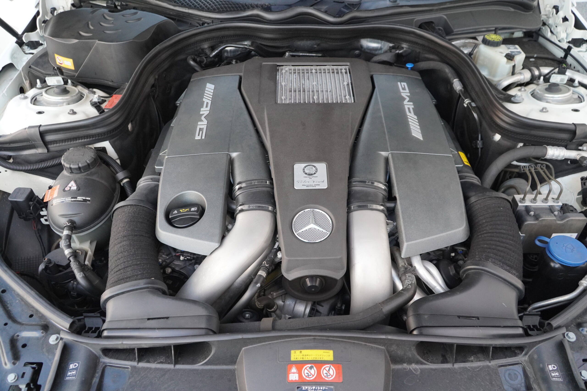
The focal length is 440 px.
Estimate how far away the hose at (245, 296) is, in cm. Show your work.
Opposite edges: (263, 275), (225, 323)
Actual size ≈ 11.4 cm
Size in the image = √((263 - 225)² + (323 - 275)²) = 61 px
Distance from the camera = focal length × actual size / size in the image = 440 × 11.4 / 61 = 82.2 cm
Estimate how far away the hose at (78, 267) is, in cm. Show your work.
Opposite edges: (64, 223), (99, 296)
Actual size ≈ 15.1 cm
Size in the image = √((99 - 64)² + (296 - 223)²) = 81 px
Distance from the camera = focal length × actual size / size in the image = 440 × 15.1 / 81 = 82.0 cm
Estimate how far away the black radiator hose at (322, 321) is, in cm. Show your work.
Opposite edges: (220, 332), (414, 277)
Actual size ≈ 36.2 cm
Size in the image = √((414 - 220)² + (332 - 277)²) = 202 px
Distance from the camera = focal length × actual size / size in the image = 440 × 36.2 / 202 = 78.9 cm
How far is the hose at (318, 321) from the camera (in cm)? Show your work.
Opposite edges: (222, 333), (415, 279)
Actual size ≈ 35.8 cm
Size in the image = √((415 - 222)² + (333 - 279)²) = 200 px
Distance from the camera = focal length × actual size / size in the image = 440 × 35.8 / 200 = 78.8 cm
